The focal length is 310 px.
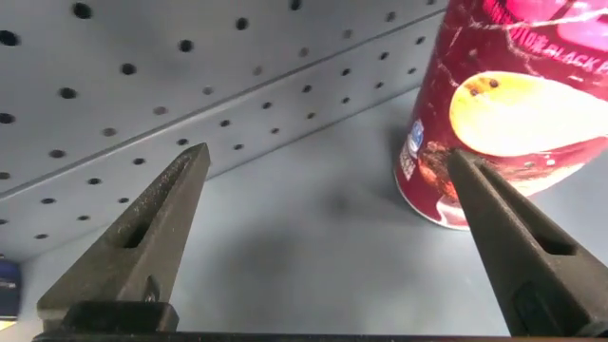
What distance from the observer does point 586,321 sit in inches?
2.52

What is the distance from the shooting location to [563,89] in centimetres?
8.6

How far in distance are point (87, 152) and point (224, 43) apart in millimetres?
84

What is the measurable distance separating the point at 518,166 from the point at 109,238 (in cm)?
13.8

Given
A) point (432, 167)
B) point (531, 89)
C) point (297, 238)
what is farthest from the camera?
point (297, 238)

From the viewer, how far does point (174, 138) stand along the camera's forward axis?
0.533 feet

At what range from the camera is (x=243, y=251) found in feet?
0.574

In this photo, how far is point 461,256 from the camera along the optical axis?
6.36 inches

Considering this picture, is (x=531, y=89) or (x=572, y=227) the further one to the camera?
(x=572, y=227)

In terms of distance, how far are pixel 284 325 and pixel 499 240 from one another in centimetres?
10.7

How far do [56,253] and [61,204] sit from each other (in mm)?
43

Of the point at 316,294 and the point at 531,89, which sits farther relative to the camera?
the point at 316,294

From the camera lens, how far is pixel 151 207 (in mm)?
92

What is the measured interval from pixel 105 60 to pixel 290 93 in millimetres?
86

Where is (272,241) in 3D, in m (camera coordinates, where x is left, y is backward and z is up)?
(0.018, -0.176, -0.039)

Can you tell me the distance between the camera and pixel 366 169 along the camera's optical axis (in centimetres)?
19.1

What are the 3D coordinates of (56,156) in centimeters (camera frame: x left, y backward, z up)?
(11.3, -14.1, 0.8)

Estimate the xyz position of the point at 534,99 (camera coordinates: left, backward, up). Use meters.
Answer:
(-0.069, -0.093, 0.022)

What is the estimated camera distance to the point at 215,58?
137 millimetres

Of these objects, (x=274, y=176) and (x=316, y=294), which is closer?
(x=316, y=294)

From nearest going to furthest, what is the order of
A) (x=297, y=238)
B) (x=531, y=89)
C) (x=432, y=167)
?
(x=531, y=89) → (x=432, y=167) → (x=297, y=238)

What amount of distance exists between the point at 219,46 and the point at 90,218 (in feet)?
0.430

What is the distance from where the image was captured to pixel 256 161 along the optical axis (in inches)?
7.96
